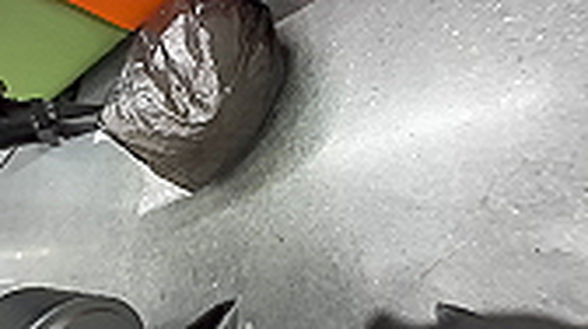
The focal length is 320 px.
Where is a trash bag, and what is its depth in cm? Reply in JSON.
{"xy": [187, 110], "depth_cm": 47.8}
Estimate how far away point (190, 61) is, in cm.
46.9
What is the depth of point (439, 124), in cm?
44.9
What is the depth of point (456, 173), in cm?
42.6
